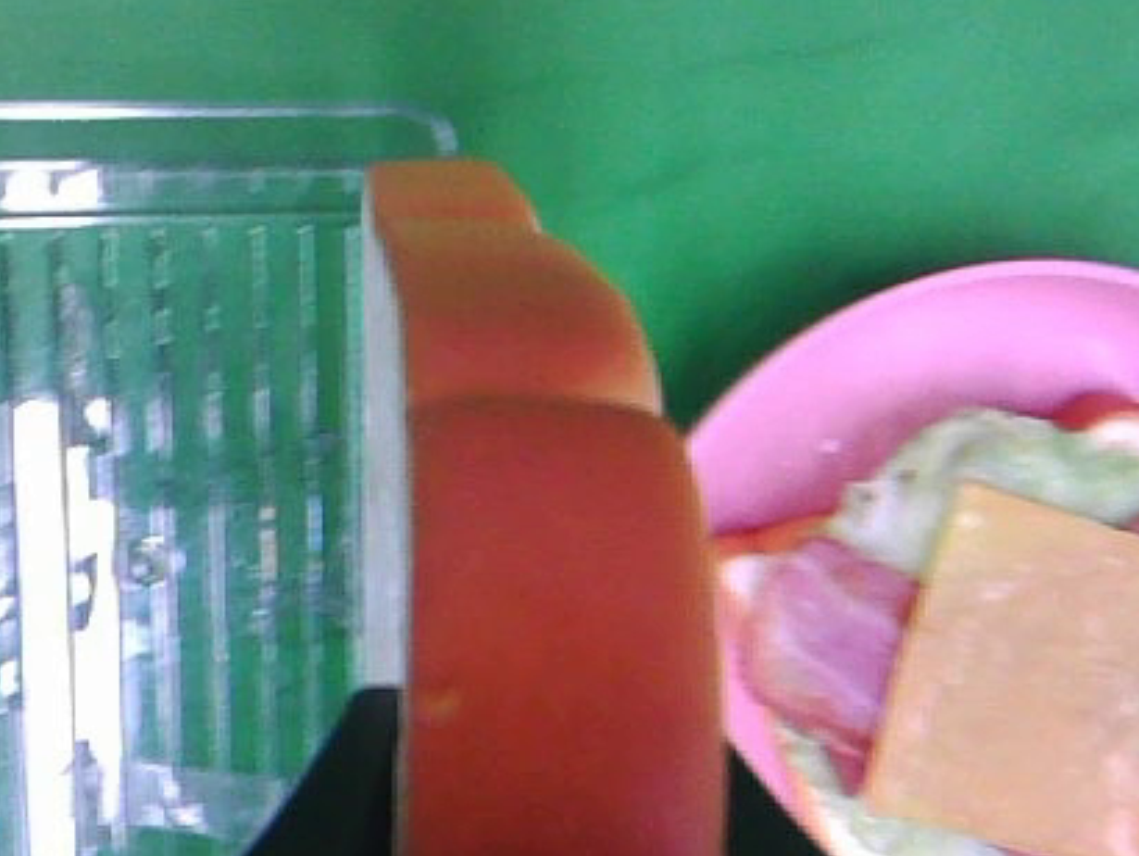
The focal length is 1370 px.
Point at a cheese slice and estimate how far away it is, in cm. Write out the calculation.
Position in the image: (1079, 648)
Endpoints: (1018, 850), (1115, 528)
Apparent size = √((1115 - 1018)² + (850 - 528)²) = 336 px
Actual size ≈ 8.0 cm
Depth = focal length × actual size / apparent size = 1370 × 8.0 / 336 = 32.6 cm
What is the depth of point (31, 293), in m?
0.308
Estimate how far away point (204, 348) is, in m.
0.318
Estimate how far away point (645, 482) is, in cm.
8.1
